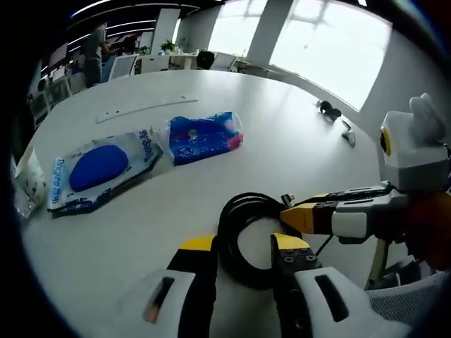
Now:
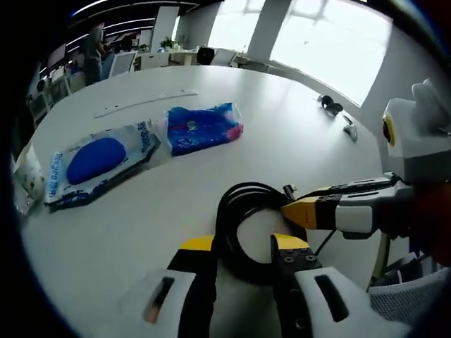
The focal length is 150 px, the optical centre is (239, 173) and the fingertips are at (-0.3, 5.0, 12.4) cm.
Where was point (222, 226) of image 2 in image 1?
[223, 233]
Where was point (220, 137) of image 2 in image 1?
[220, 147]
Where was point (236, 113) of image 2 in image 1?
[236, 121]
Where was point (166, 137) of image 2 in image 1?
[168, 147]
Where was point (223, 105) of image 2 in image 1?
[223, 114]
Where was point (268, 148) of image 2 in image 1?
[267, 156]
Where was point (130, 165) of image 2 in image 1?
[133, 174]
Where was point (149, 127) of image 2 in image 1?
[151, 135]
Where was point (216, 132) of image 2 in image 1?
[217, 141]
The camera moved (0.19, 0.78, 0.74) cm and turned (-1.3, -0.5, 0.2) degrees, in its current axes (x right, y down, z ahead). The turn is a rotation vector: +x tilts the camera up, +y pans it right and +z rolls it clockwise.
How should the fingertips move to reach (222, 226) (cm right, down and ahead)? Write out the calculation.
In image 1: (223, 233)
Lens distortion: small
Without the rotation = (223, 233) rotated by (1.3, 0.5, -0.2) degrees = (225, 229)
Disparity in x = 225 − 222 = 3 px, too small to triangulate
Depth ≈ 12.9 cm
Right of the camera ≈ -1.6 cm
Down from the camera ≈ 4.8 cm
From the fingertips = (right, down, depth) − fingertips = (-1.6, 4.8, 12.9) − (-0.3, 5.0, 12.4) = (-1.3, -0.2, 0.5) cm
If I closed now, would that point be between the fingertips? yes
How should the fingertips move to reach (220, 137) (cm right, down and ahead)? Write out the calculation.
In image 1: (220, 147)
Lens distortion: small
Without the rotation = (220, 147) rotated by (1.3, 0.5, -0.2) degrees = (221, 144)
Disparity in y = 144 − 137 = 7 px, too small to triangulate
Depth ≈ 23.5 cm
Right of the camera ≈ -3.1 cm
Down from the camera ≈ -5.8 cm
From the fingertips = (right, down, depth) − fingertips = (-3.1, -5.8, 23.5) − (-0.3, 5.0, 12.4) = (-2.8, -10.8, 11.1) cm
If I closed now, would that point be between the fingertips? no
